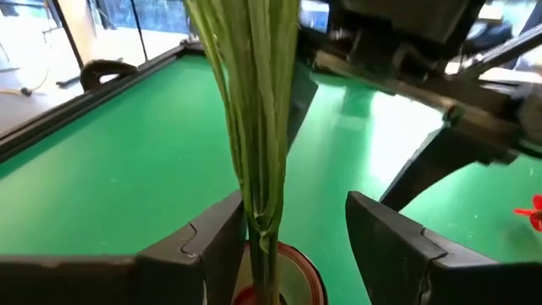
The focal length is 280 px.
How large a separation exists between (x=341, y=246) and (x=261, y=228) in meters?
0.141

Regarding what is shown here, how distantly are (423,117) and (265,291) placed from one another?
37.1 centimetres

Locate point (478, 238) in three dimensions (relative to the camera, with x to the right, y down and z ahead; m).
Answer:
(0.170, 0.069, 0.226)

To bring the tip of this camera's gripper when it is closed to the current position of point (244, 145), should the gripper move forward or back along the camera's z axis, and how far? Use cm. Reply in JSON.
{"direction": "back", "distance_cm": 2.7}

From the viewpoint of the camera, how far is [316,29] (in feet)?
0.464

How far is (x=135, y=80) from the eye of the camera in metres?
0.420

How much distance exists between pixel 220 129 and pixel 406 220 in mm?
278

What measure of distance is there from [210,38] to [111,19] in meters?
3.814

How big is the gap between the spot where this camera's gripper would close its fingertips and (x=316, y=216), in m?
0.131

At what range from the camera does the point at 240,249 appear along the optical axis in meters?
0.085

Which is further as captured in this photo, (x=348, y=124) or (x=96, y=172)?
(x=348, y=124)

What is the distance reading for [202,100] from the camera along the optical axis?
384 mm

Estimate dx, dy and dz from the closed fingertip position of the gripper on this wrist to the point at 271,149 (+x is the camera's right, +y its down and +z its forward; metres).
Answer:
(-0.011, -0.021, -0.027)

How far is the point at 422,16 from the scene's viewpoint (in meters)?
0.114

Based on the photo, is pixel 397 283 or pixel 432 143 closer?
pixel 397 283

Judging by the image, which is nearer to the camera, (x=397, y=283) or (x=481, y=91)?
(x=397, y=283)

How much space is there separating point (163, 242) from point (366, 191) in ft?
0.754

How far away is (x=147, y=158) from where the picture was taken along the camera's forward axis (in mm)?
279

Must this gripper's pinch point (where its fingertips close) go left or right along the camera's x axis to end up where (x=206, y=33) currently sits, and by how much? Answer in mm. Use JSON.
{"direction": "left", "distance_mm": 28}

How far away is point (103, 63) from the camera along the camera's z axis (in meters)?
0.418

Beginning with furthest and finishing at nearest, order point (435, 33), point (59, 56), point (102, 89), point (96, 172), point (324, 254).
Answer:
1. point (59, 56)
2. point (102, 89)
3. point (96, 172)
4. point (324, 254)
5. point (435, 33)

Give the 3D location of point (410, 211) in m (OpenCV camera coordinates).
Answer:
(0.124, 0.051, 0.247)

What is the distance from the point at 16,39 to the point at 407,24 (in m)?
4.177

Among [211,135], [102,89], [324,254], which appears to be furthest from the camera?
[102,89]

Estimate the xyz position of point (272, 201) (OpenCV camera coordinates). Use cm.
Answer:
(0.0, 1.5, 8.8)

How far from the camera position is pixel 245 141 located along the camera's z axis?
0.081 m

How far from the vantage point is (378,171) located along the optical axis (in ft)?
0.942
